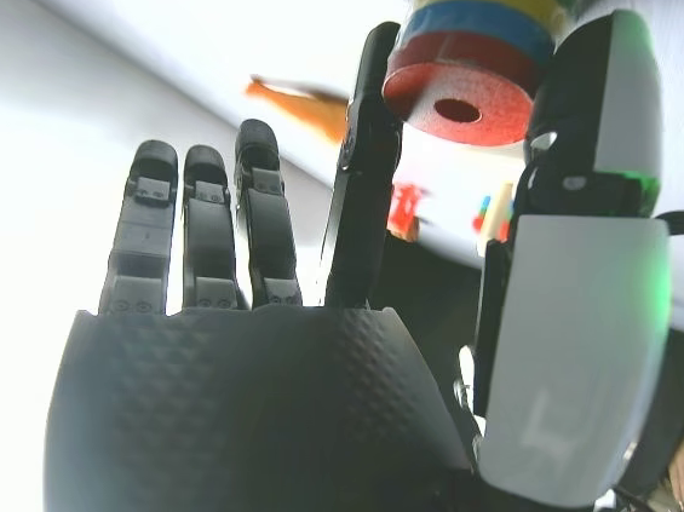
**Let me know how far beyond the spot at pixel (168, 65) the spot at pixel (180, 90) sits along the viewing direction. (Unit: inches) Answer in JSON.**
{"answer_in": 2.0}

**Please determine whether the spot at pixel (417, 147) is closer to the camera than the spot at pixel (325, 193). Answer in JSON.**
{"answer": true}

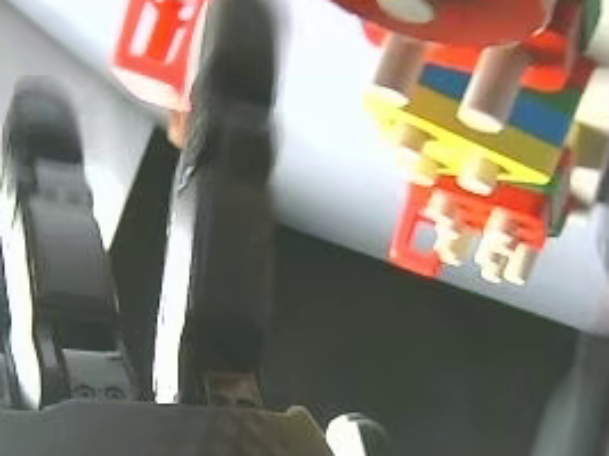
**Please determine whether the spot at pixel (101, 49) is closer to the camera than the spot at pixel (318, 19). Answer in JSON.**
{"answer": false}

